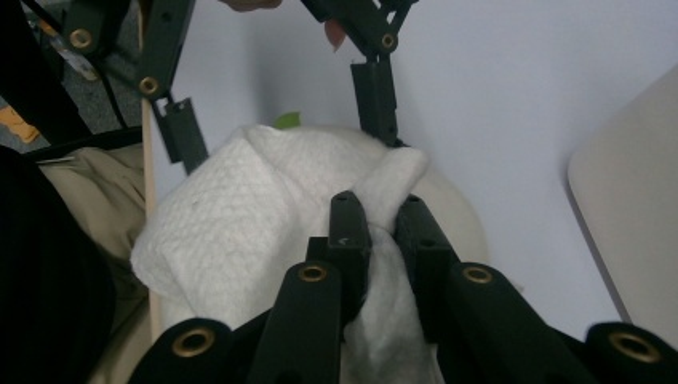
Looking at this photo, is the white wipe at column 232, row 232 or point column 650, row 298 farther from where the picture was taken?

In this photo, of the white wipe at column 232, row 232 and point column 650, row 298, the more distant one is point column 650, row 298.

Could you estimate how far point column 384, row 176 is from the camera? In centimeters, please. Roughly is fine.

In this image, the depth of point column 384, row 176 is roughly 11 centimeters.

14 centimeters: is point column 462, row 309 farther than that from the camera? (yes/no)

no

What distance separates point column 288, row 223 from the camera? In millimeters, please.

The depth of point column 288, row 223 is 93 millimeters.

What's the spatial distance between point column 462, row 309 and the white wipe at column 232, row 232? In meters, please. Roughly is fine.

The actual distance between point column 462, row 309 and the white wipe at column 232, row 232 is close to 0.06 meters.

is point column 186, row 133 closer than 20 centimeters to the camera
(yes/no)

yes

